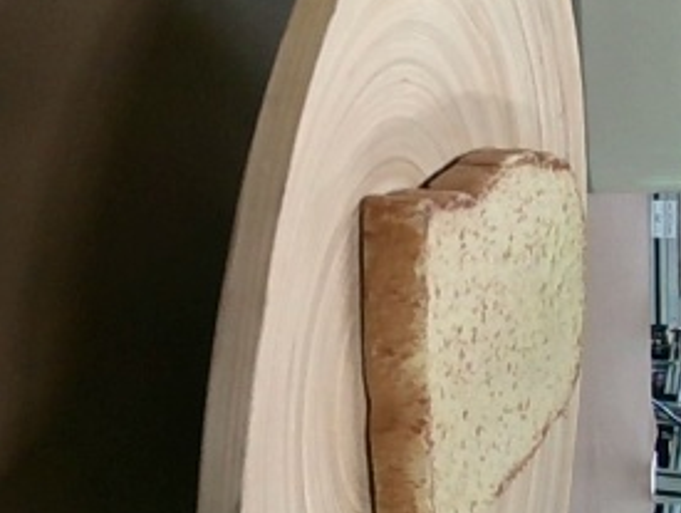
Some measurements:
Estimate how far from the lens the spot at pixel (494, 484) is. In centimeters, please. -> 28.5 centimeters
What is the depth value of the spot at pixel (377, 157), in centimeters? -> 24.0 centimeters
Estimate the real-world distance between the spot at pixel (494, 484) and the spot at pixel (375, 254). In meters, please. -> 0.094 meters
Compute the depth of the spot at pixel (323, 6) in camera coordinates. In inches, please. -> 6.6 inches
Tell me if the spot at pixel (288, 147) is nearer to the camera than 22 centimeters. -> Yes
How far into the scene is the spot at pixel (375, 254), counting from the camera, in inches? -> 9.1 inches
